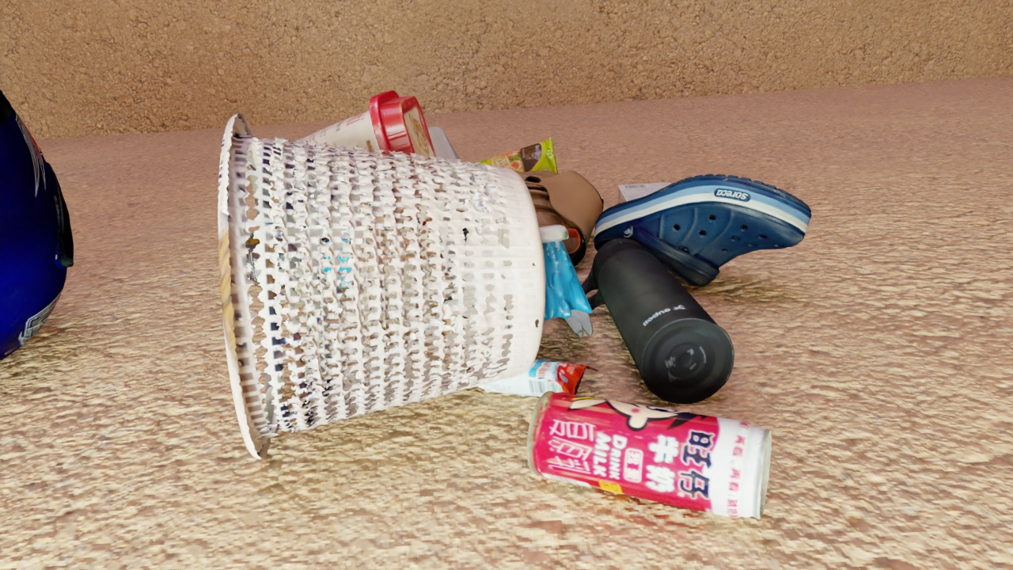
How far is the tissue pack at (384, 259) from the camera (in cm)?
82.2
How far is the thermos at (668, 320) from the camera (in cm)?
63.3
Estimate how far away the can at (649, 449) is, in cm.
42.5
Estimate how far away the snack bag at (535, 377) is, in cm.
55.9
